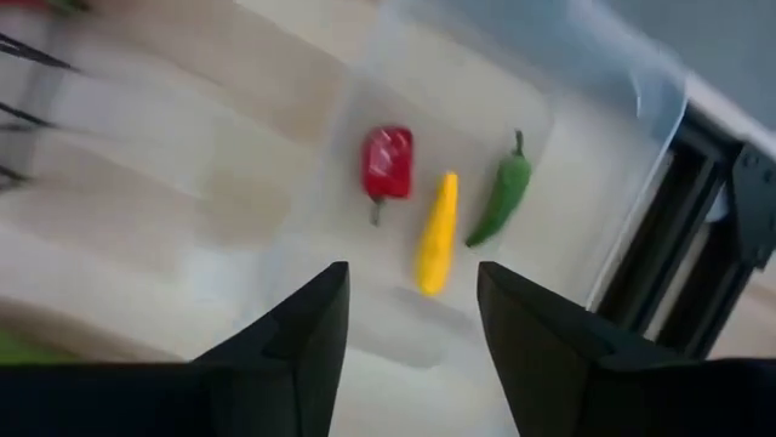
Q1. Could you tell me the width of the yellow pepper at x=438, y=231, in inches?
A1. About 0.6 inches.

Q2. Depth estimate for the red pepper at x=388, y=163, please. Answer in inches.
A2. About 7.4 inches.

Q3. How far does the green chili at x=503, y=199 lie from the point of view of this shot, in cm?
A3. About 20.6 centimeters.

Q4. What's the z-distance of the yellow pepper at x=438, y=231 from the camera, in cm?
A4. About 20.1 centimeters.

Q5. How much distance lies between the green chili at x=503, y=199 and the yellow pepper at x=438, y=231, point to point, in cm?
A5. About 3.9 centimeters.

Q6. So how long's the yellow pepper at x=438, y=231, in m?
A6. About 0.065 meters.

